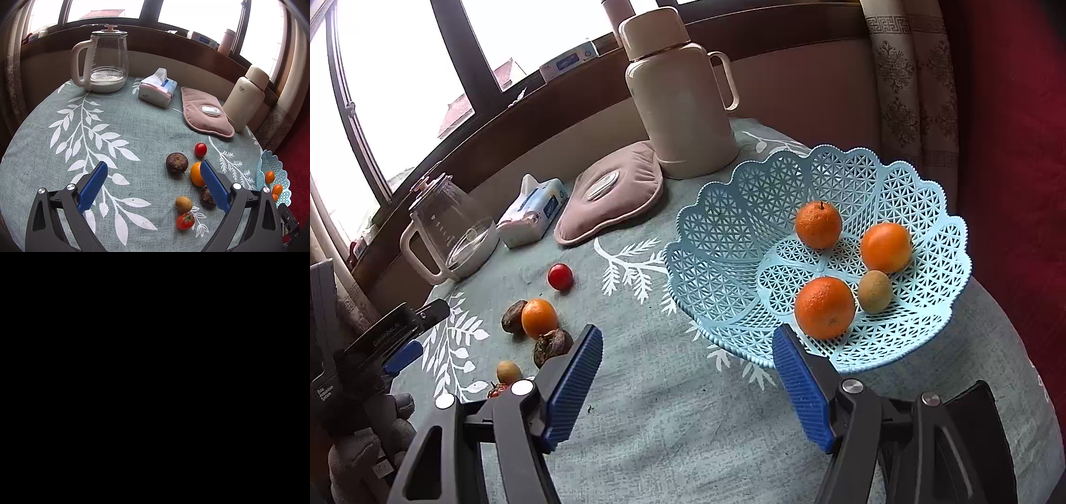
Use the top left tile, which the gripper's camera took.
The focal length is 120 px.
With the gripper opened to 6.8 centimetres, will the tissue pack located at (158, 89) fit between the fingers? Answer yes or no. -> No
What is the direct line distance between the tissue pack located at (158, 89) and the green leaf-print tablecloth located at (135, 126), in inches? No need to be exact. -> 5 inches
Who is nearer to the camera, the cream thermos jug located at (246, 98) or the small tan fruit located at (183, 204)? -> The small tan fruit
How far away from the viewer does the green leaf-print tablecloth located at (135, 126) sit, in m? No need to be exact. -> 0.26 metres
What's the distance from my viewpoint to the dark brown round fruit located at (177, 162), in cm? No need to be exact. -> 19 centimetres
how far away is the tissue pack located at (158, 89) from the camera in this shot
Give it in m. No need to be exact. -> 0.32 metres
